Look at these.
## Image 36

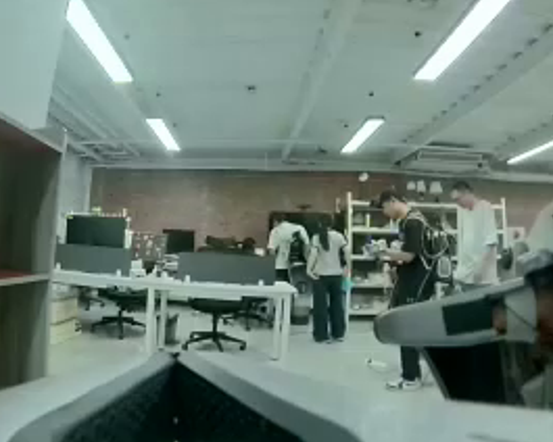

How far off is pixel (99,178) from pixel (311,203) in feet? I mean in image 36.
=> 11.8
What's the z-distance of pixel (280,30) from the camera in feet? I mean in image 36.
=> 8.2
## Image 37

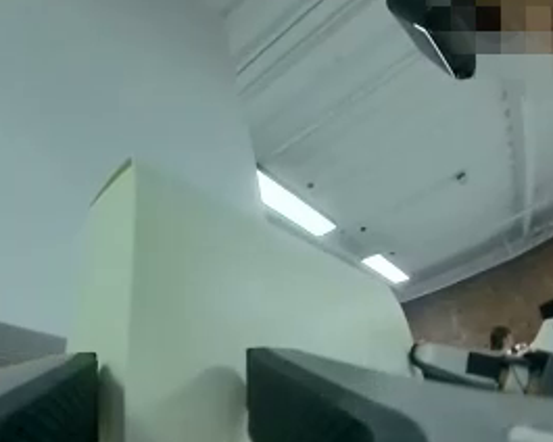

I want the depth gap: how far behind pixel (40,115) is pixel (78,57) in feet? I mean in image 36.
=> 5.6
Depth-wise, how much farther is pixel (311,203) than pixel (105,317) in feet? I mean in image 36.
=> 6.9
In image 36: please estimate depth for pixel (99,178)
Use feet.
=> 15.2
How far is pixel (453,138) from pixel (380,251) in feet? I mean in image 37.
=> 6.3
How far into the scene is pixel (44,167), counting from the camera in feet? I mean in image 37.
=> 1.1
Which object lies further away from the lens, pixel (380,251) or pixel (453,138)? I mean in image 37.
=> pixel (380,251)
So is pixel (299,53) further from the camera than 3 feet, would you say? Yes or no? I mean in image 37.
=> Yes
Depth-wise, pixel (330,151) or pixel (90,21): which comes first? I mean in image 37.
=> pixel (90,21)
